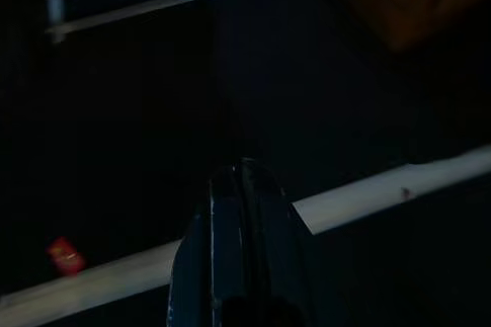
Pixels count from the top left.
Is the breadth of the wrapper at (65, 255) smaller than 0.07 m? Yes
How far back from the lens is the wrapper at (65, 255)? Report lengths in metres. Approximately 0.747 m
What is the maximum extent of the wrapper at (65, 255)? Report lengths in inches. Approximately 2.9 in
